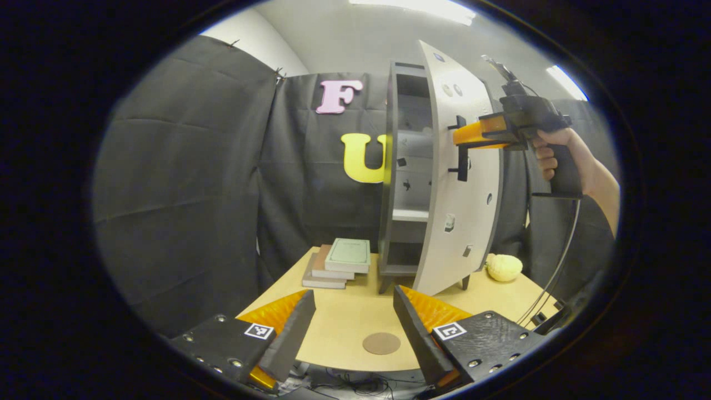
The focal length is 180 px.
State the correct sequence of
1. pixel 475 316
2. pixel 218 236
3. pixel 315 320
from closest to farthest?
pixel 475 316 → pixel 315 320 → pixel 218 236

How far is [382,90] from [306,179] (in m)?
0.812

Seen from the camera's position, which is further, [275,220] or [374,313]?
[275,220]

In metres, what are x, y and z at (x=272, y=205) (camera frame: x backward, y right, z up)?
(-0.968, -0.481, -0.015)

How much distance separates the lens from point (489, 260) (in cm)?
78.6

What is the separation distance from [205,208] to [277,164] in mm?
500

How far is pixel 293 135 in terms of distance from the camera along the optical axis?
95.9 cm

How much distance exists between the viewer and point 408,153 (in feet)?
2.521

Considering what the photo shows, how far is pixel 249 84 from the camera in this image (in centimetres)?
71.1

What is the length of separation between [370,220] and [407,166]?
0.391 metres

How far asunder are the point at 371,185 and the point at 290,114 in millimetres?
733

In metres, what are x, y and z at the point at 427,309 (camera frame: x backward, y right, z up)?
(-0.098, 0.053, -0.086)

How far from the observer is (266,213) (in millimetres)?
960

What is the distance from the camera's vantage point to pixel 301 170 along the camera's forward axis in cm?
97.5

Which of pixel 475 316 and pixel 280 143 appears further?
pixel 280 143

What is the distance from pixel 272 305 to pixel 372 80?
51.92 inches

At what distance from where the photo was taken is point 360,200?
968mm

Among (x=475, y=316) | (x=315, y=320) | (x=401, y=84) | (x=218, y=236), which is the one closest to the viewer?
(x=475, y=316)

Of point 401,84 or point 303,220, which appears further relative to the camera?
point 303,220

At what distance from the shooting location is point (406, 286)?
0.643m

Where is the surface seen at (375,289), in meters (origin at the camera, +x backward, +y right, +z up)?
(-0.627, 0.086, -0.388)

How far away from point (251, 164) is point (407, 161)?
0.843 meters

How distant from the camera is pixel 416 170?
772 mm
